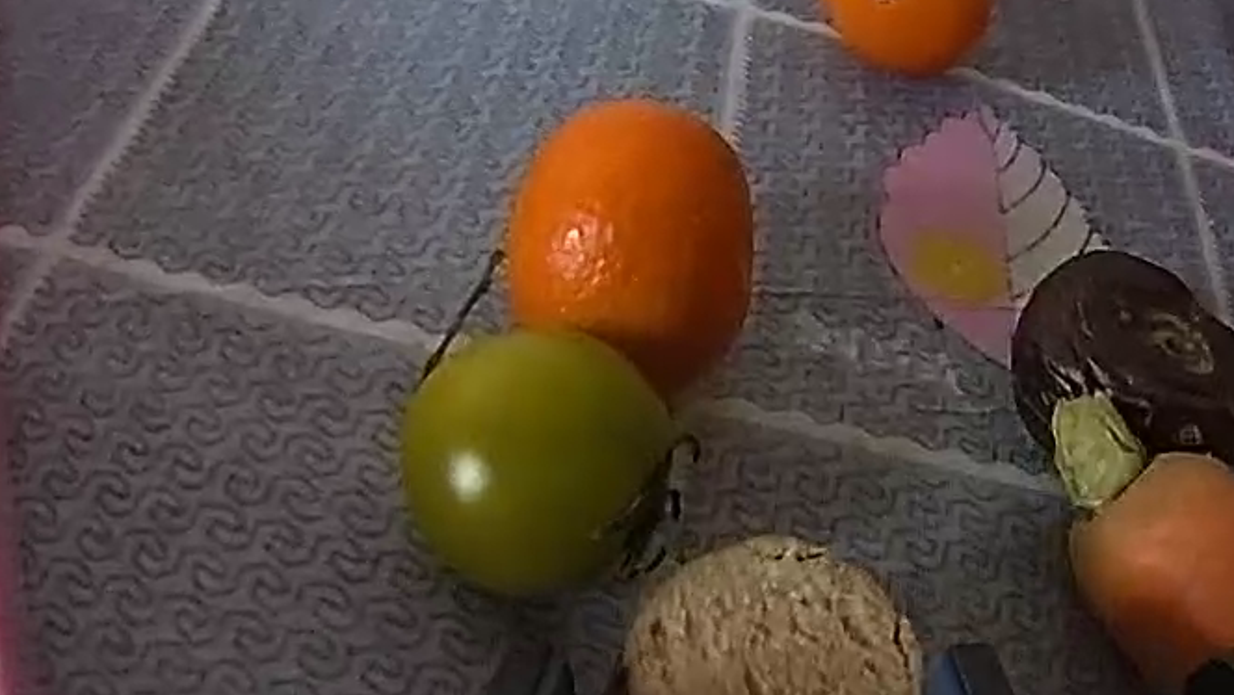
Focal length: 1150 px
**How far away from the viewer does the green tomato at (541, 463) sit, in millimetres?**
128 millimetres.

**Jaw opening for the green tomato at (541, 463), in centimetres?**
3.3 centimetres.

